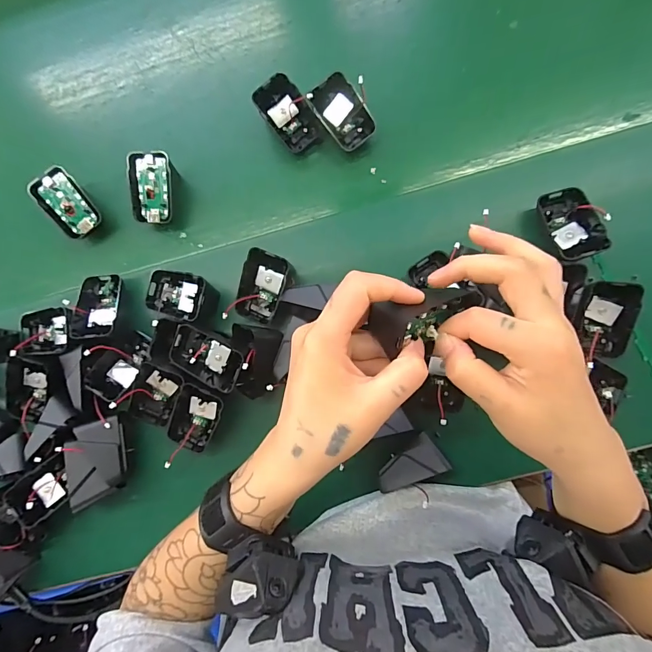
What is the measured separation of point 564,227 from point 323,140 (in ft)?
0.85

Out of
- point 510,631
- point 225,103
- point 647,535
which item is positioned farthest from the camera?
point 225,103

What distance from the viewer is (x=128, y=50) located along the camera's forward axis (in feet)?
1.50

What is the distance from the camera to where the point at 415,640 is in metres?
0.20

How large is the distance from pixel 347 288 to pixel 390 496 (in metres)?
0.23

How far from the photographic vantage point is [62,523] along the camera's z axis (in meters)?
0.40

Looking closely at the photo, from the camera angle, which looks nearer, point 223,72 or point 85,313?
point 85,313

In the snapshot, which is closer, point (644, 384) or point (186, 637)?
point (186, 637)

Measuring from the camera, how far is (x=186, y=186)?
1.389 ft

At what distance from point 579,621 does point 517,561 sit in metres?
0.04

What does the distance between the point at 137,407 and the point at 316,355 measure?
0.27 meters

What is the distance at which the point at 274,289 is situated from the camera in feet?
1.26

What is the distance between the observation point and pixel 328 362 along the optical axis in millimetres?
224

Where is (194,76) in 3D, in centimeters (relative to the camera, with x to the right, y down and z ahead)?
(-15.0, -28.3, 44.6)

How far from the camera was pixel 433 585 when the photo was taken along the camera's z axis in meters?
0.24

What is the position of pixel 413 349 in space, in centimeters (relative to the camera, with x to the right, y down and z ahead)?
(5.3, 1.4, 24.0)

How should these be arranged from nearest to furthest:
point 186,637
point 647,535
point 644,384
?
point 647,535 < point 186,637 < point 644,384

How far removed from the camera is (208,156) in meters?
0.42

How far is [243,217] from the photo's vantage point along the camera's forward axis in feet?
1.41

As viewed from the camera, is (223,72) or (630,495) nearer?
(630,495)

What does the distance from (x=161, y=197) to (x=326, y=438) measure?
31.7 centimetres

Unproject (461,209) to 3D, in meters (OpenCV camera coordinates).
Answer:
(0.141, -0.121, 0.409)

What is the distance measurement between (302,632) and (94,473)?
0.864ft
